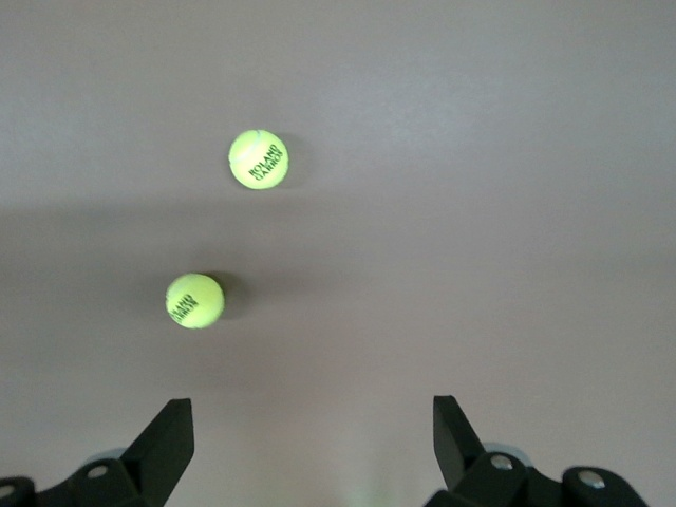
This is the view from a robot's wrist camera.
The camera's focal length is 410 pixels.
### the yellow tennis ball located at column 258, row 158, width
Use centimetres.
6.5 centimetres

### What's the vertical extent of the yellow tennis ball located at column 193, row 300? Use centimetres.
5.9 centimetres

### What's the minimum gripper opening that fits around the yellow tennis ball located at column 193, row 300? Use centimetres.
6.8 centimetres

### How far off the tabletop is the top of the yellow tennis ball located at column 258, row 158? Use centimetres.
5.4 centimetres

